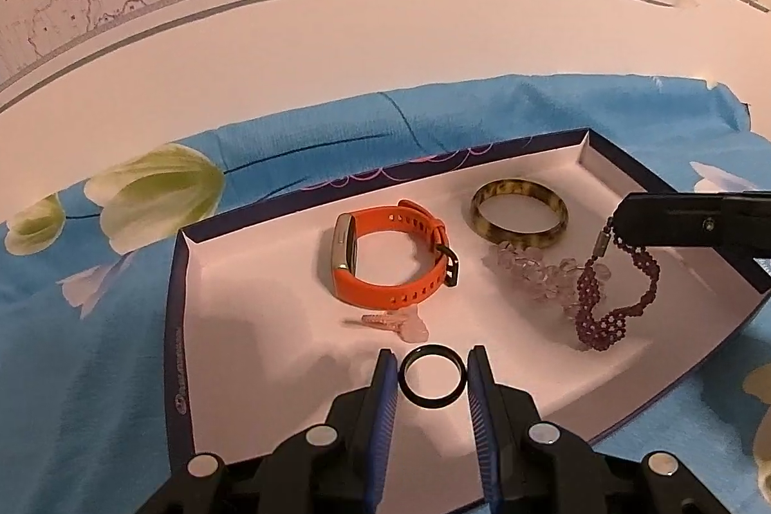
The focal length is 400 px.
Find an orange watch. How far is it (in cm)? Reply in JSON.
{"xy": [410, 217], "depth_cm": 22.7}
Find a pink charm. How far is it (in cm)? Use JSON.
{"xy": [402, 321], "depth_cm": 18.3}
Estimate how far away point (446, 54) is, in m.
0.297
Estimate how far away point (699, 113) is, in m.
0.406
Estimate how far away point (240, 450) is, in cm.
13.7
